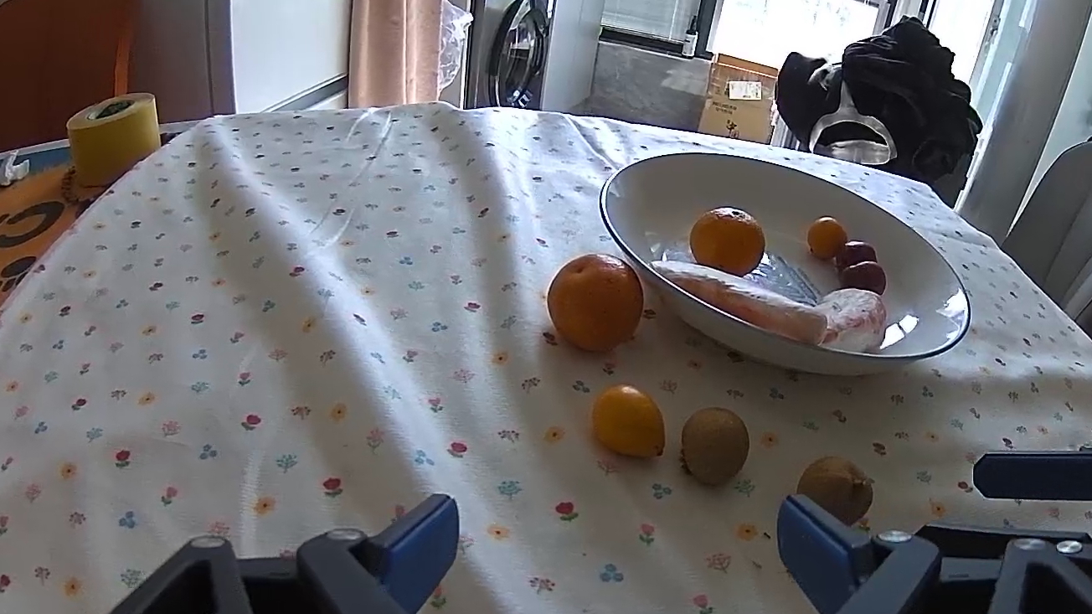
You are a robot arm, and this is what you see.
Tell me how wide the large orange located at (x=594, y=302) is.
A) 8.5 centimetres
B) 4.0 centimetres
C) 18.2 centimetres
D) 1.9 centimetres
B)
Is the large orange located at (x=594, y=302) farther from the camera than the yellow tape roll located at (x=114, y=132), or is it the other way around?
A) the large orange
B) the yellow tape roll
B)
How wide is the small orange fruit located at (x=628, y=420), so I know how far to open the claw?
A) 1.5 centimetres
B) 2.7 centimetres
B)
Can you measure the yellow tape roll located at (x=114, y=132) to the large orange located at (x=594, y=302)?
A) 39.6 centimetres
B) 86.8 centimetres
A)
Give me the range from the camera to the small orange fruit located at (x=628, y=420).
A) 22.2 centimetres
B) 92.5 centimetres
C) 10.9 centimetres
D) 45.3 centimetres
A)
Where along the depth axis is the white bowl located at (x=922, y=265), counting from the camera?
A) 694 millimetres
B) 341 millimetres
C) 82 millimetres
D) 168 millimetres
B)
